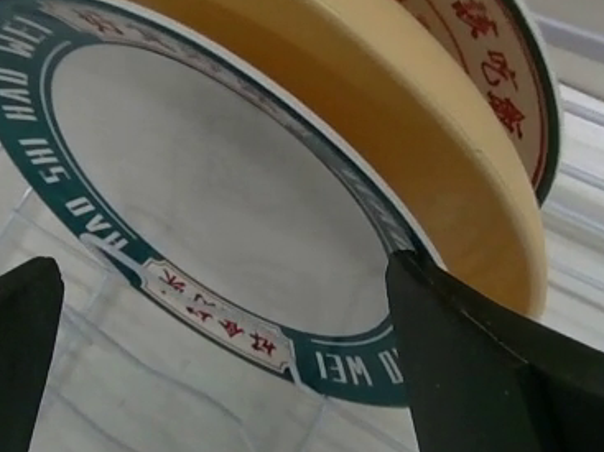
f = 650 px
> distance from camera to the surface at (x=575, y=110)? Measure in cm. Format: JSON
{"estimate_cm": 30.2}
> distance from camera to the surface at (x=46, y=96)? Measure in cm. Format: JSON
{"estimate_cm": 19.9}
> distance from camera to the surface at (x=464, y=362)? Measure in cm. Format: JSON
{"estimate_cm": 10.2}
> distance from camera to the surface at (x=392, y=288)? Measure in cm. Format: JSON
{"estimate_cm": 15.0}
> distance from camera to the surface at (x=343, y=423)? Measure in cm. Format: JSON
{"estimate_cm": 27.6}
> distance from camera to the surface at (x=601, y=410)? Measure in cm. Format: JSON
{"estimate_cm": 6.4}
